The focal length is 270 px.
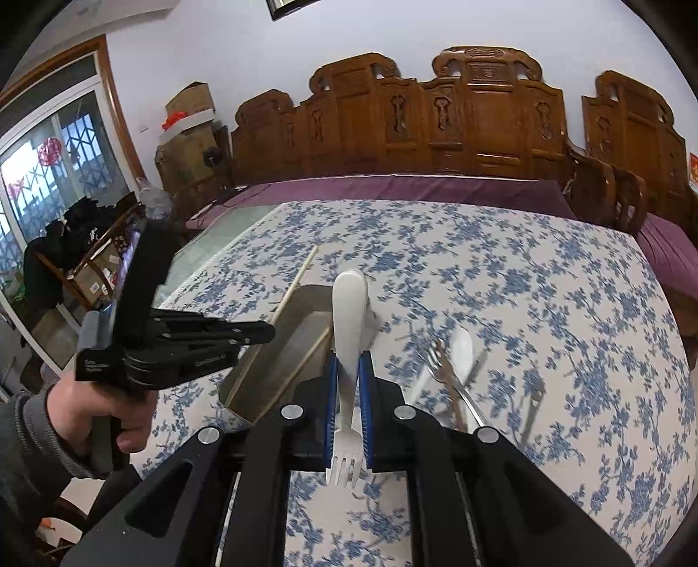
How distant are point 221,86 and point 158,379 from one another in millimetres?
2259

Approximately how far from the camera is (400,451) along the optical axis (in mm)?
68

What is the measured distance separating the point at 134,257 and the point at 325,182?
133.1 centimetres

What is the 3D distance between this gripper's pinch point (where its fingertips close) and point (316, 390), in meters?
0.036

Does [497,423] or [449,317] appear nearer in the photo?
[497,423]

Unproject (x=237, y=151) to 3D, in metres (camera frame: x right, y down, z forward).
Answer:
(-0.817, -1.064, 1.685)

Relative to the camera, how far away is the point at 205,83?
1419 millimetres

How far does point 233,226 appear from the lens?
0.830 m

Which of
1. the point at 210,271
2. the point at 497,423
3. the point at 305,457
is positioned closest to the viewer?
the point at 305,457

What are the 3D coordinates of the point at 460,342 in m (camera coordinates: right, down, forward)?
(0.136, 0.058, 0.299)

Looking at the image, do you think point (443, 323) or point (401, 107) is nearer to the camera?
point (443, 323)

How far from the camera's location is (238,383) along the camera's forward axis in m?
0.293

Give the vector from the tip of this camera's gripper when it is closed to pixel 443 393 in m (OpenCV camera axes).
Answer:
(0.105, 0.074, 0.143)

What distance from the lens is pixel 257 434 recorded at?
69mm

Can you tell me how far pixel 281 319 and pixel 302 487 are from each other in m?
0.222

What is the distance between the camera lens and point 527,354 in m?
0.274

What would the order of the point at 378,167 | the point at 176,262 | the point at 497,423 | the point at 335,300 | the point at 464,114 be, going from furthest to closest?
the point at 378,167
the point at 464,114
the point at 176,262
the point at 497,423
the point at 335,300

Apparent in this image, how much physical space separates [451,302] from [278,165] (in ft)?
5.238

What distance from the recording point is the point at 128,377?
121 mm

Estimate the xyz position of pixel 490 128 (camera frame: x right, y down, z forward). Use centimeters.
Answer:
(63.6, -73.8, 90.1)

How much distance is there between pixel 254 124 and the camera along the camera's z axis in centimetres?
150.3

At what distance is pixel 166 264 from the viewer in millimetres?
135

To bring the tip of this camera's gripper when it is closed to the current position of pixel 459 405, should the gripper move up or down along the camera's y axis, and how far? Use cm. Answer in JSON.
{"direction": "down", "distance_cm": 8.3}

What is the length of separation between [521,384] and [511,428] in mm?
57

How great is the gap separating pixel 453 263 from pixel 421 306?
11.7 centimetres

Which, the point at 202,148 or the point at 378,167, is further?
the point at 202,148

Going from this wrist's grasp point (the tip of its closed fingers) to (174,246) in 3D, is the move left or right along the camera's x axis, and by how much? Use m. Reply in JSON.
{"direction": "left", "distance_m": 0.106}
